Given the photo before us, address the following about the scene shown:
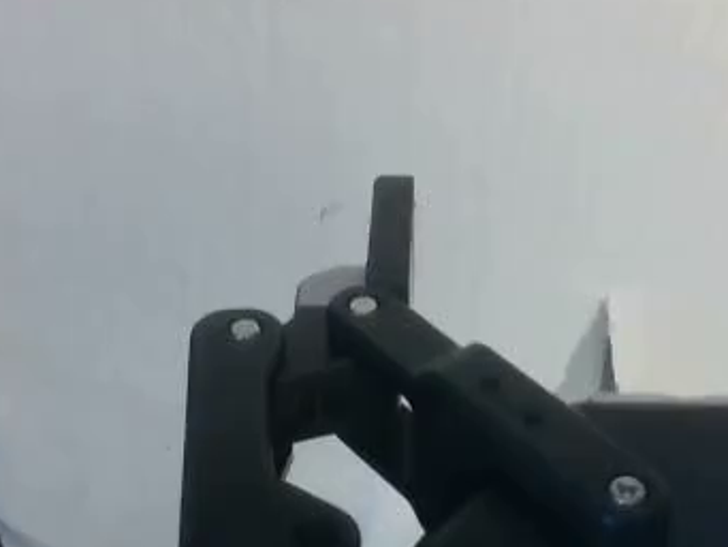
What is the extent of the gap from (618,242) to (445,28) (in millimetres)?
148

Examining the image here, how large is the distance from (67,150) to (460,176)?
7.69 inches

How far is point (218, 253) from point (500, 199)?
0.155 metres

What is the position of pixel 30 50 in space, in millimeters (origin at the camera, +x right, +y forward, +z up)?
(-154, 634, 102)

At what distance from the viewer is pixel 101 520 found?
86.4 cm

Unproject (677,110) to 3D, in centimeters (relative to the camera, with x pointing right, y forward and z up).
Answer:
(14.8, 61.3, 7.7)

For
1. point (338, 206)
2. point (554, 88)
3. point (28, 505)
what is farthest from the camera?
point (28, 505)

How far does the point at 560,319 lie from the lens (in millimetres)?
705

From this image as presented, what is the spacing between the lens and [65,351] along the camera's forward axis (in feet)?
2.505

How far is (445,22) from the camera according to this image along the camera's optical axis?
598mm

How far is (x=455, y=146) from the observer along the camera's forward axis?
641 mm

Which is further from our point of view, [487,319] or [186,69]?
[487,319]

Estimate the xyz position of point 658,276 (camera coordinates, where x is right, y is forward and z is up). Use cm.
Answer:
(15.5, 67.8, -0.1)

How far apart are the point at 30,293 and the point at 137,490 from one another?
0.169 m

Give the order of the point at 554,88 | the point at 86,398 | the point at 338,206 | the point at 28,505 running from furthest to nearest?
the point at 28,505 → the point at 86,398 → the point at 338,206 → the point at 554,88

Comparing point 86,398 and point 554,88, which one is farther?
point 86,398

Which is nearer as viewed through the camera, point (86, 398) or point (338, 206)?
point (338, 206)

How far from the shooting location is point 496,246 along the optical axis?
678 millimetres

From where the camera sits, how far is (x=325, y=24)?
1.989 feet

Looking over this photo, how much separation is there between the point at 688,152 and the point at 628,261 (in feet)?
0.239

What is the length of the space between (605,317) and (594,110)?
132 mm

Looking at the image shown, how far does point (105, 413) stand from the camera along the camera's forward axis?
2.612 ft

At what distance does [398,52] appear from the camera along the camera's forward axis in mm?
611
